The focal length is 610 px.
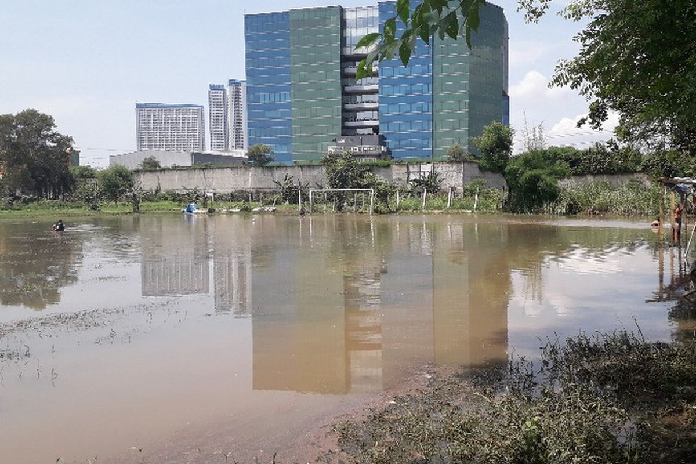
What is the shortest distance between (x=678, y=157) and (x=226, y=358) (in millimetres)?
8091

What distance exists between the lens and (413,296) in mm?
12484

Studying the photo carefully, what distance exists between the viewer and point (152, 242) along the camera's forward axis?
26375 millimetres

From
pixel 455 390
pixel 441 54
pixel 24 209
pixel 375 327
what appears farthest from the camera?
pixel 441 54

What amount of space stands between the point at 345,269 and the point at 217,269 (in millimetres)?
3786

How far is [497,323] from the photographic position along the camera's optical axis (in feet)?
32.5

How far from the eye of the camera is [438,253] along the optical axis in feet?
65.7

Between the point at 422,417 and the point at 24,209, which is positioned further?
the point at 24,209

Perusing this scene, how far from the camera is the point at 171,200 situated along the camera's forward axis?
62.7 m

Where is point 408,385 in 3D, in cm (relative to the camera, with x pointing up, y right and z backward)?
(-173, 68, -686)

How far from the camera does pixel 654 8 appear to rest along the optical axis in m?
5.98

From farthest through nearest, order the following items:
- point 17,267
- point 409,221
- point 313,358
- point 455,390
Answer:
point 409,221
point 17,267
point 313,358
point 455,390

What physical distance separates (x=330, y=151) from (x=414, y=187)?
39.0 ft

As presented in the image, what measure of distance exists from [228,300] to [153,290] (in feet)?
8.54

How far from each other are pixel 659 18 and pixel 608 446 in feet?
13.9

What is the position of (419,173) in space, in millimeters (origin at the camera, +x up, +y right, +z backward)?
(5236, 6370, -54000)

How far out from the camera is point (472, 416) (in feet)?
17.2

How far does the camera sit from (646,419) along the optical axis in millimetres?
5102

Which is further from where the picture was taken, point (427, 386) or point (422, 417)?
point (427, 386)

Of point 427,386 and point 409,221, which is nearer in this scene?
point 427,386

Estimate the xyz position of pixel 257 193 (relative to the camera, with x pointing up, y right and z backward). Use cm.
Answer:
(382, -894, -6016)

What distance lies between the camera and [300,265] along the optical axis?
693 inches

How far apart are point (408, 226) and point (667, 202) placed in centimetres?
1504
